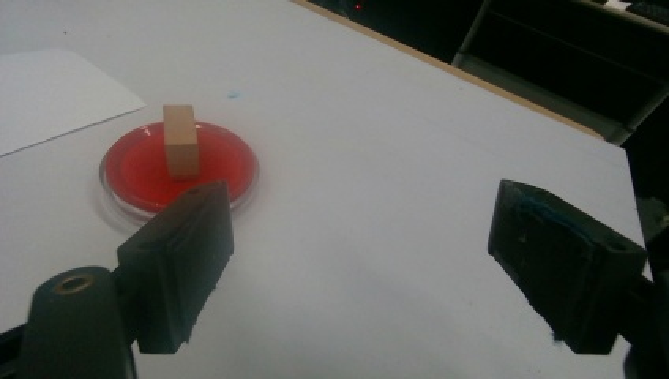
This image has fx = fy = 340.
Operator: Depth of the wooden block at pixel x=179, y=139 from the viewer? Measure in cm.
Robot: 16.3 cm
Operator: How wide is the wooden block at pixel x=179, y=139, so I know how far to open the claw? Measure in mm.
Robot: 14 mm
